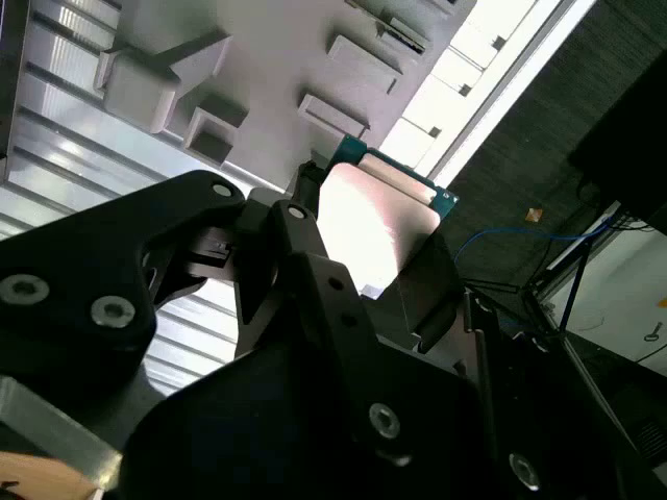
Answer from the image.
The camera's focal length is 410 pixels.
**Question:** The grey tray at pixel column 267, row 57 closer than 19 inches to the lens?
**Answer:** Yes.

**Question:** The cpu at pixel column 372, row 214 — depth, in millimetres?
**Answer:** Around 150 millimetres.

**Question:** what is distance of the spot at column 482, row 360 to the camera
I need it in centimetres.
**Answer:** Around 9.3 centimetres.

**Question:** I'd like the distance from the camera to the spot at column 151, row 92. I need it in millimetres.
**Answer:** Around 191 millimetres.

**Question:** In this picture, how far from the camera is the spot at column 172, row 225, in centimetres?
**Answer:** Around 9.0 centimetres.

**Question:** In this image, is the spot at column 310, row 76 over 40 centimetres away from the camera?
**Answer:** No.

